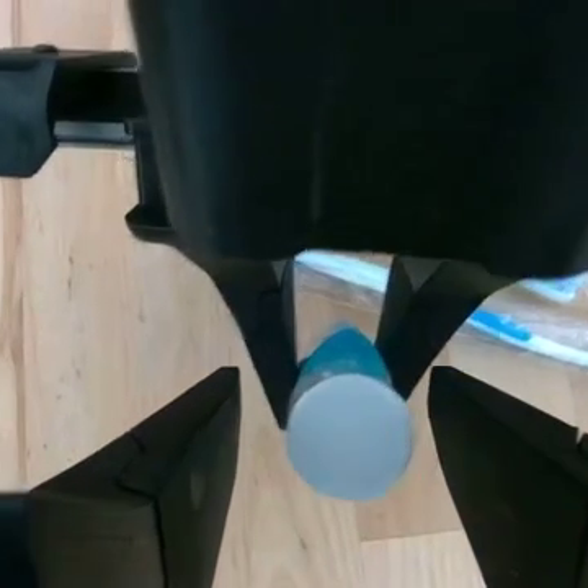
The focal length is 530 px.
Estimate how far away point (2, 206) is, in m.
0.248
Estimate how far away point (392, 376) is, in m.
0.131
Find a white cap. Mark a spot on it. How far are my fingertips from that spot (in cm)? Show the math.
Where the fingertips would meet: pixel (334, 385), depth ~ 10.9 cm
White cap: pixel (348, 432), depth ~ 8.9 cm
Ahead = object depth - fingertip depth = 8.9 - 10.9 = -2.0 cm
Right of the fingertips ~ 0.0 cm
Down from the fingertips ~ 0.4 cm
Distance = sqrt(ahead**2 + right**2 + down**2) = sqrt((-2.0)**2 + 0.0**2 + 0.4**2) = 2.0 cm
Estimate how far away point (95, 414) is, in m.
0.227
